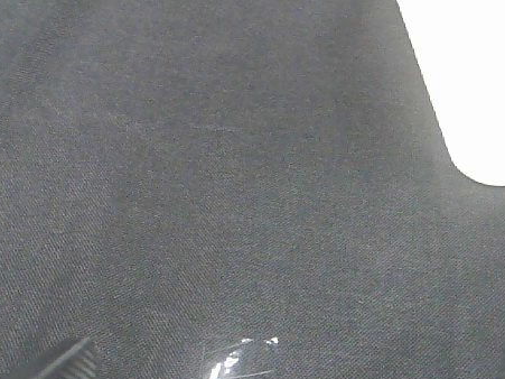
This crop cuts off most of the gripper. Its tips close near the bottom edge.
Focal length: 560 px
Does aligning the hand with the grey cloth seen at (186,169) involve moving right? No.
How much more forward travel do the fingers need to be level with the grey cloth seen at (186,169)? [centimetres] 31.0 cm.
